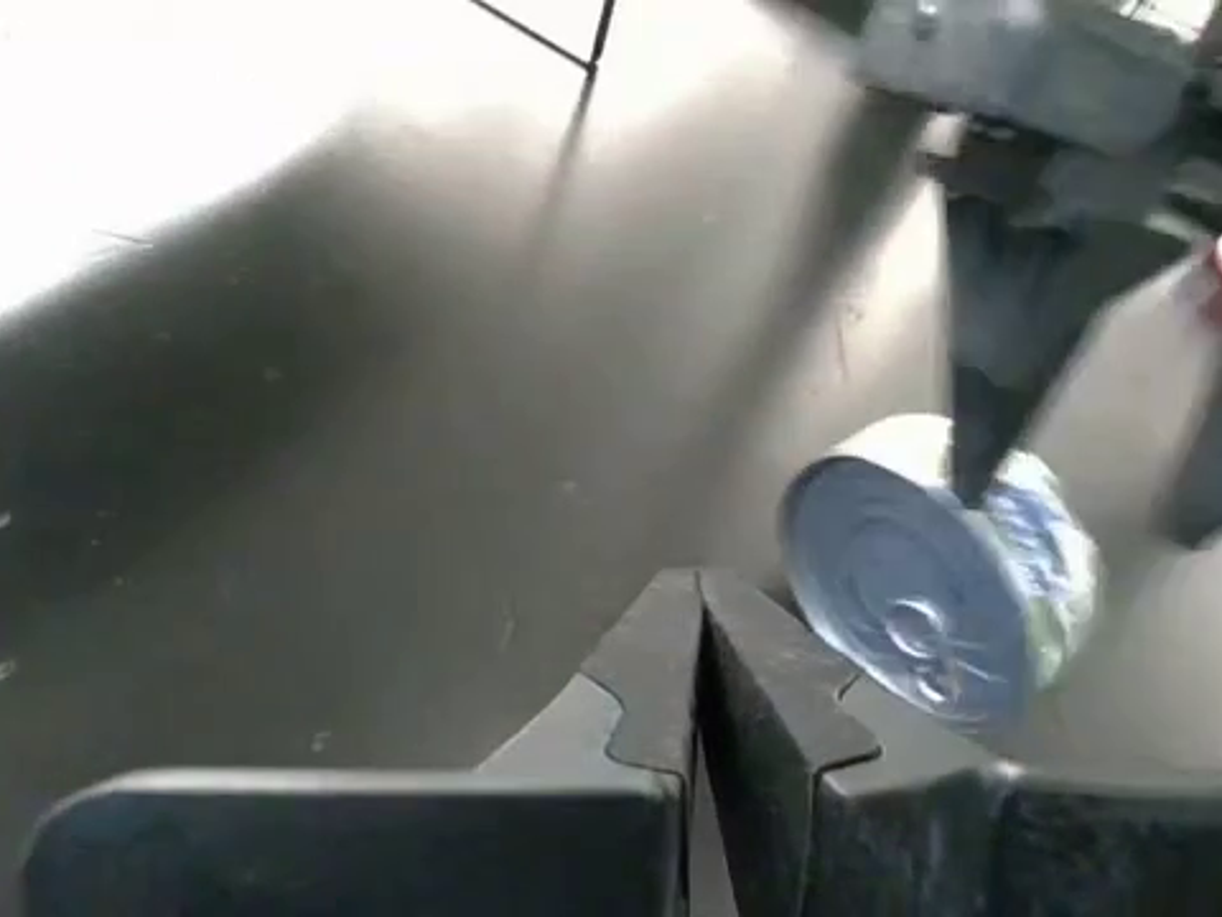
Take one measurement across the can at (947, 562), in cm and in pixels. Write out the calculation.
Actual size: about 7.7 cm
Edge pixels: (815, 463), (1070, 654)
Size in pixels = sqrt((1070 - 815)^2 + (654 - 463)^2) = 319 px
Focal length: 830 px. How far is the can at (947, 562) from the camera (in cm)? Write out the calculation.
Distance from the camera = focal length * actual size / size in pixels = 830 * 7.7 / 319 = 20.0 cm
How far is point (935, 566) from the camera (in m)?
0.206
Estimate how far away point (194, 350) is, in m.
0.273
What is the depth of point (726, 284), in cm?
36.5
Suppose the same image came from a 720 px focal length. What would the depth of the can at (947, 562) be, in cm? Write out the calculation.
Distance from the camera = focal length * actual size / size in pixels = 720 * 7.7 / 319 = 17.4 cm
